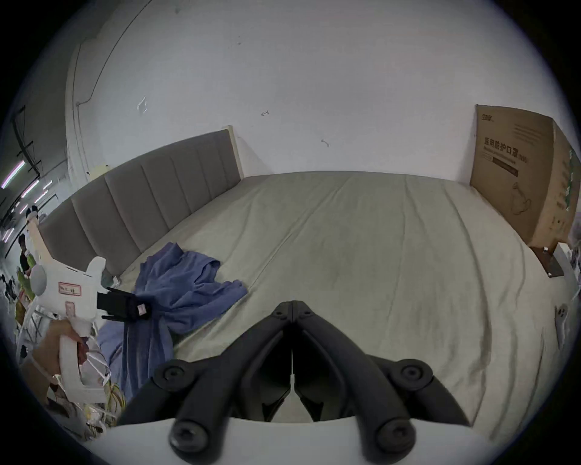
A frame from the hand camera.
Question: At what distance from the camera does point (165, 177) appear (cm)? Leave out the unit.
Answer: 59.7

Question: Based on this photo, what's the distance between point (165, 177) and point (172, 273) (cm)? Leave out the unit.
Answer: 47.6

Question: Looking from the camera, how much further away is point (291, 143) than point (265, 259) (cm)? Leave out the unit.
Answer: 52.3

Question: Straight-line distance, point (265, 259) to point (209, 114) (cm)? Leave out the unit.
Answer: 116.5

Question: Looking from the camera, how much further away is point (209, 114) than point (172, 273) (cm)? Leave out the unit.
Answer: 56.2

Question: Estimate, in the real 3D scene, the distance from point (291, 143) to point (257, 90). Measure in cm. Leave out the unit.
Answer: 39.4

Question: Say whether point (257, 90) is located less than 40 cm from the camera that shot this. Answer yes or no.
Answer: no

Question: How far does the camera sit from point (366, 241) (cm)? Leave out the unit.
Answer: 39.3

